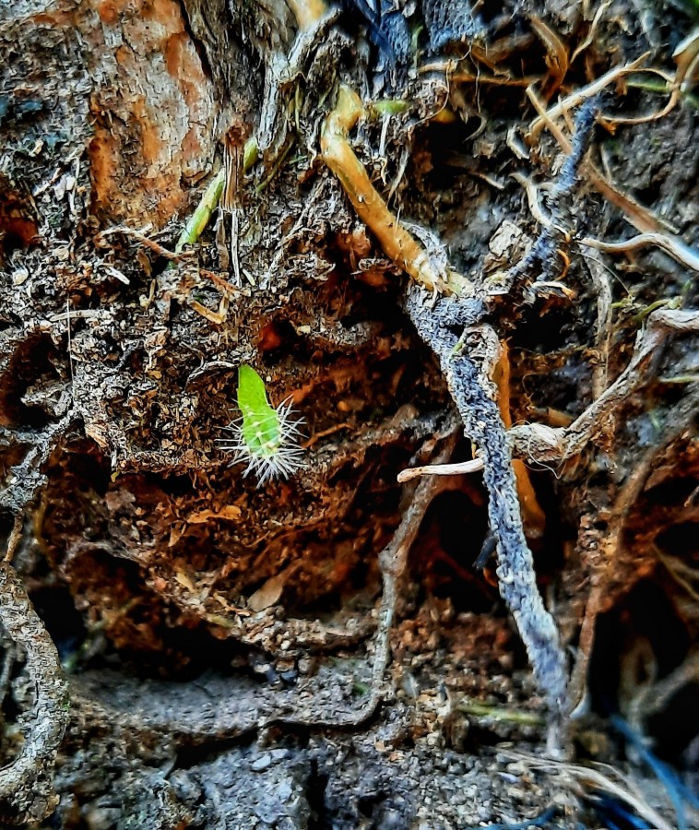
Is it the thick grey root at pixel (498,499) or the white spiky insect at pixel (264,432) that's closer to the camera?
thick grey root
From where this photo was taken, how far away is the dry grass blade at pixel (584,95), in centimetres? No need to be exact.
16
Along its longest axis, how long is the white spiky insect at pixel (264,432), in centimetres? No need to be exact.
2
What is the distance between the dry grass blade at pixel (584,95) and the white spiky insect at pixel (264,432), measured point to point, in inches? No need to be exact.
3
